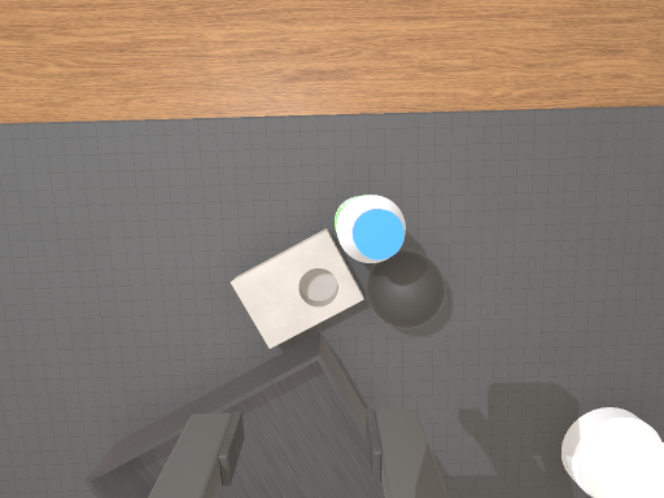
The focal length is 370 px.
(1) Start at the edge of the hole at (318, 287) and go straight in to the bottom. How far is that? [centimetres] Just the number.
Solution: 1.9
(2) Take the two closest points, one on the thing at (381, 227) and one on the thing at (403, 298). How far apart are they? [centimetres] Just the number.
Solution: 0.9
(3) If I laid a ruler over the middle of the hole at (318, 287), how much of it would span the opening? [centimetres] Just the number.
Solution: 3.5
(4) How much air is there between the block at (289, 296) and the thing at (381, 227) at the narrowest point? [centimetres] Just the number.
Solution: 0.6
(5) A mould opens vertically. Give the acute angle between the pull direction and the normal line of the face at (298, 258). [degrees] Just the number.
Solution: 0
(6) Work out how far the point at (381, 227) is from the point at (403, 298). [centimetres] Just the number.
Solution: 8.7
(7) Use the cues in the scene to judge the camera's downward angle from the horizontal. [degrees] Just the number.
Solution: 82
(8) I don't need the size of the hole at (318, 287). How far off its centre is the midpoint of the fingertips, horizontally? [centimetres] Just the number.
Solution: 0.8
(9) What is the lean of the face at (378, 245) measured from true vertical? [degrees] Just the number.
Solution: 90
